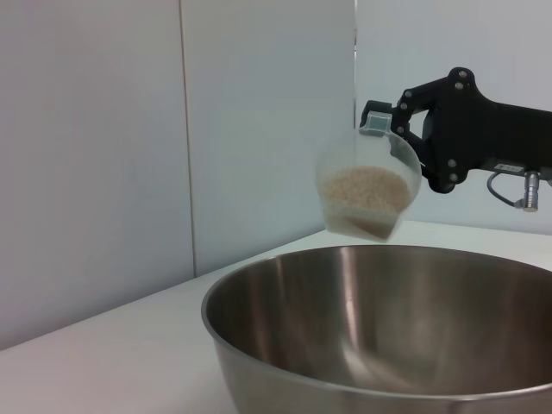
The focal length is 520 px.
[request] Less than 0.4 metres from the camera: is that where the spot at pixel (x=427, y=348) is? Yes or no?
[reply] Yes
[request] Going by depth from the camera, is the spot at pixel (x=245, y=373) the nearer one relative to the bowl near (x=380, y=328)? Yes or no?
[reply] Yes
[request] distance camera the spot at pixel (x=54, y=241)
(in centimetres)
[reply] About 50.2 centimetres
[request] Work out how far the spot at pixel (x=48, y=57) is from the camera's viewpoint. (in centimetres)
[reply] About 47.3 centimetres
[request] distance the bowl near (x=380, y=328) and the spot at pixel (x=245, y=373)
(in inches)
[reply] About 6.7 inches
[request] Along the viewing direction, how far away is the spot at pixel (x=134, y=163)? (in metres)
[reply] About 0.561 metres
